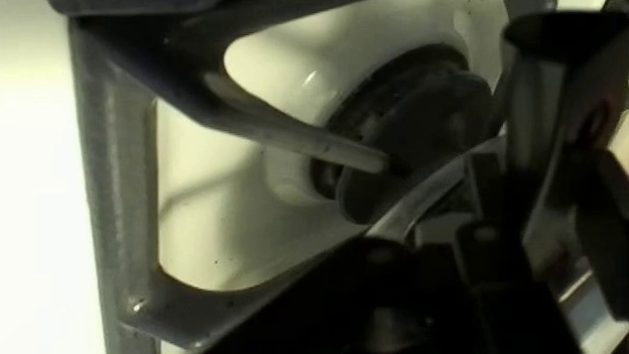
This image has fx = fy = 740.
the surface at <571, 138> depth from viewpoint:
5 inches
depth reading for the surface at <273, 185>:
11 inches
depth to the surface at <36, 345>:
9 inches
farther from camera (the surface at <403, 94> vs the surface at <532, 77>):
the surface at <403, 94>
